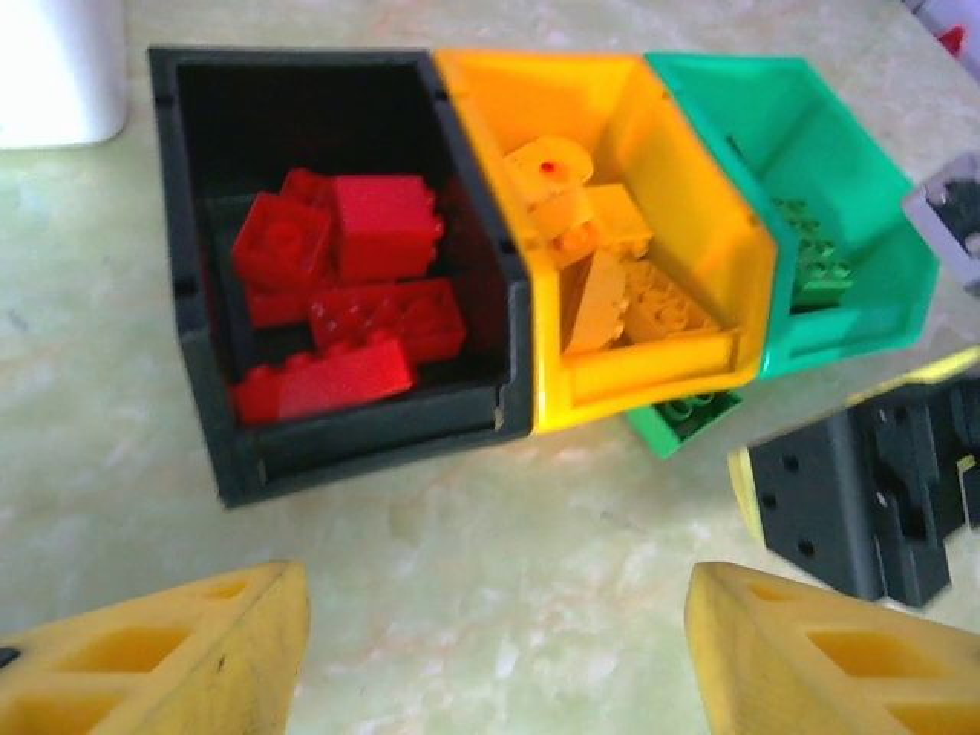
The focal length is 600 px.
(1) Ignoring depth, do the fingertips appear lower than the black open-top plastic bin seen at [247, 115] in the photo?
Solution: yes
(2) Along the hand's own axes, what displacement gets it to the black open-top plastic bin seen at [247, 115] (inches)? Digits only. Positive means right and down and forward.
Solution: (-4, -2, 8)
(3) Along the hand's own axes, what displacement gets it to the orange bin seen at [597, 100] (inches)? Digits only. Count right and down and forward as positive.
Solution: (2, -2, 11)
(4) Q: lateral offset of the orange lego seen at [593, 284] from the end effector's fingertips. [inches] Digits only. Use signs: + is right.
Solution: 2
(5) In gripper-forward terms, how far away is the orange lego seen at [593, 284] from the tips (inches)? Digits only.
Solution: 8
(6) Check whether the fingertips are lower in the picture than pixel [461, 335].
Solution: yes
